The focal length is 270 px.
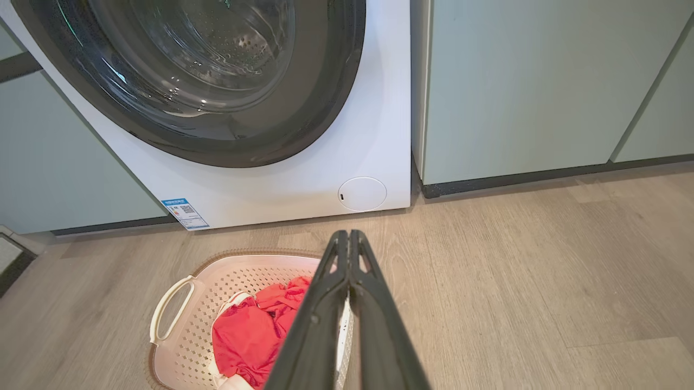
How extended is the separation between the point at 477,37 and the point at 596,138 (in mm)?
368

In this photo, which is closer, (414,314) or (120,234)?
(414,314)

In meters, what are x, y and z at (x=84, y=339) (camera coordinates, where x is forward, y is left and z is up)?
(0.578, 0.595, -0.337)

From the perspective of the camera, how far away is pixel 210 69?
447 millimetres

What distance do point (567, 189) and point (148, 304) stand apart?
3.467 feet

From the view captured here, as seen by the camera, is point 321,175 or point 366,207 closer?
point 321,175

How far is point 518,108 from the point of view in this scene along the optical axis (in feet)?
1.600

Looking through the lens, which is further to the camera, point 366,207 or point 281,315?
point 366,207

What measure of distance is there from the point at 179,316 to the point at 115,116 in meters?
0.363

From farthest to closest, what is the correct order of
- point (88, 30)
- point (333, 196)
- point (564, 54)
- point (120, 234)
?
point (120, 234) → point (333, 196) → point (564, 54) → point (88, 30)

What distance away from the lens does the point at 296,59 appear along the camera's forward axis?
398 mm

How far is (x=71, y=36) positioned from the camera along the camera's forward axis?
37.5cm

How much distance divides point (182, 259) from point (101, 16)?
55.1cm

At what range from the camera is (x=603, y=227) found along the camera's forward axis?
0.556 metres

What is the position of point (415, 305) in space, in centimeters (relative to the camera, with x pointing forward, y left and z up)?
(51.4, -13.5, -21.9)

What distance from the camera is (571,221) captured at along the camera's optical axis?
580 millimetres

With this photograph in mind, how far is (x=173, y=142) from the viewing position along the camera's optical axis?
49.1cm

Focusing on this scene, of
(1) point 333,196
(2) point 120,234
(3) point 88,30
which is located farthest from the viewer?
(2) point 120,234

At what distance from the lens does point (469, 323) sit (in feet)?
1.553

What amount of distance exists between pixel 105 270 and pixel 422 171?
35.19 inches

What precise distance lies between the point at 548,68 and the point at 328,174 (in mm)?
439

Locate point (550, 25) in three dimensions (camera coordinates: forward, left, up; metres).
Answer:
(0.394, -0.315, 0.258)

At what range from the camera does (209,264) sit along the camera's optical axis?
0.482 metres
